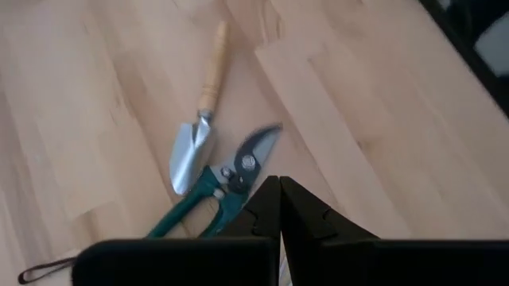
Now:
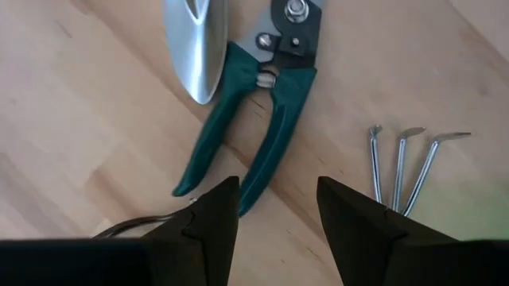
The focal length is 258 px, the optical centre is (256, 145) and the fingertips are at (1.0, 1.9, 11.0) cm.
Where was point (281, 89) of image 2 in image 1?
[225, 201]
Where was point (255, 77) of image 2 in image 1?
[213, 190]
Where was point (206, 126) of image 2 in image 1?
[174, 208]
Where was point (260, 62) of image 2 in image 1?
[219, 182]
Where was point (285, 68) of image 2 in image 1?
[231, 191]
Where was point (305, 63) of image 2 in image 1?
[242, 192]
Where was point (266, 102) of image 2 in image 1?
[215, 205]
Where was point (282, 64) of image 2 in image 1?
[231, 188]
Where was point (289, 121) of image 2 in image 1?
[223, 221]
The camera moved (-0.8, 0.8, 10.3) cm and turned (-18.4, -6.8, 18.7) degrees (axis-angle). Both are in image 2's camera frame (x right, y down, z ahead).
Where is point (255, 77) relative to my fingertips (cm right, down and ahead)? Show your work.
Same point in image 1: (213, 190)
Lens distortion: small
With the camera's turn undone = (213, 190) rotated by (18.4, 6.8, -18.7) degrees = (247, 114)
Shift in y = 114 - 77 = 37 px
Pixels from centre = 114 - 145 = -31 px
Depth = (focal length × move down - pixels from centre × move ahead) / shift = (258 × 0.8 - (-31) × 10.3) / 37 = (206.4 - (-319.3)) / 37 = 525.7 / 37 = 14.2 cm
Right of the camera = (x - centre x) × depth / focal length = (255 - 256) × 14.2 / 258 = -0.1 cm
Down from the camera = (y - centre y) × depth / focal length = (77 - 145) × 14.2 / 258 = -3.7 cm
Offset = (right, down, depth) - fingertips = (-0.1, -3.7, 14.2) - (1.0, 1.9, 11.0) = (-1.1, -5.6, 3.2) cm
If I closed now, would that point be between the fingertips? no
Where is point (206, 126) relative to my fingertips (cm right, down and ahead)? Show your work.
Same point in image 1: (174, 208)
Lens distortion: small, but the shift is too small to rely on once the turn is undone
Depth ≈ 14.4 cm
Right of the camera = (x - centre x) × depth / focal length = (206 - 256) × 14.4 / 258 = -2.8 cm
Down from the camera = (y - centre y) × depth / focal length = (126 - 145) × 14.4 / 258 = -1.1 cm
Offset = (right, down, depth) - fingertips = (-2.8, -1.1, 14.4) - (1.0, 1.9, 11.0) = (-3.8, -3.0, 3.4) cm
If I closed now, would that point be between the fingertips? no
